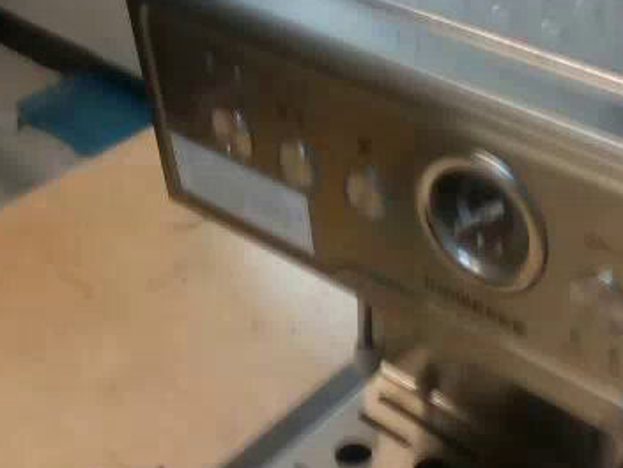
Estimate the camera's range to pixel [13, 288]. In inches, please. 29.6
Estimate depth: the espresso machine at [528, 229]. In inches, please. 11.6
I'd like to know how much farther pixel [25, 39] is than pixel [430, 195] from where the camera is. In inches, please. 83.6
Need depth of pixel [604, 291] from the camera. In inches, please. 11.2
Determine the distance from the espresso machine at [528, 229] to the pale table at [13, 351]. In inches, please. 18.9
